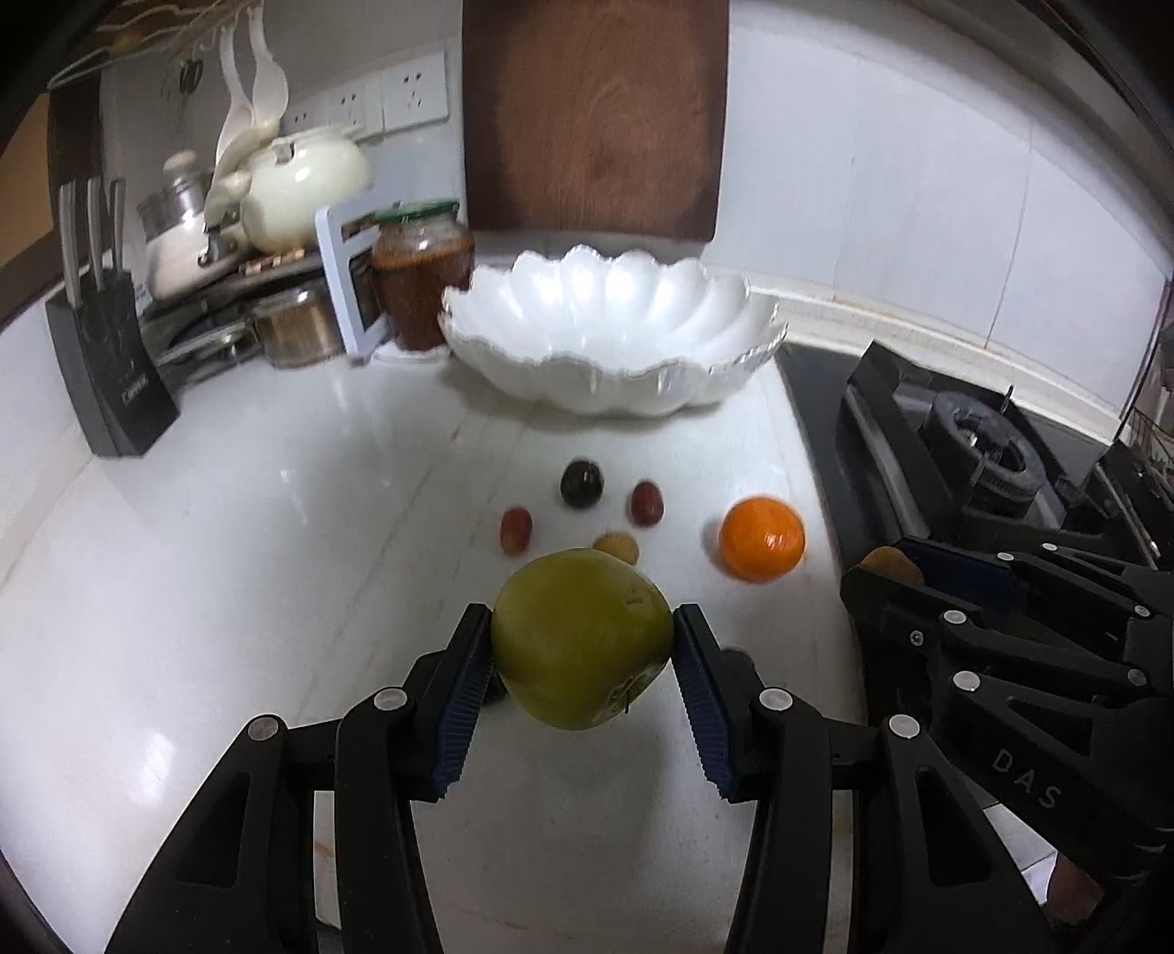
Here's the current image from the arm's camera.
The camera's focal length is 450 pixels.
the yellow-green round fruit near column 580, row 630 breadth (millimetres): 43
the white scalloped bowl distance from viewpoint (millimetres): 416
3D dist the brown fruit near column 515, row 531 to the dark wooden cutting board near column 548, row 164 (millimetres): 379
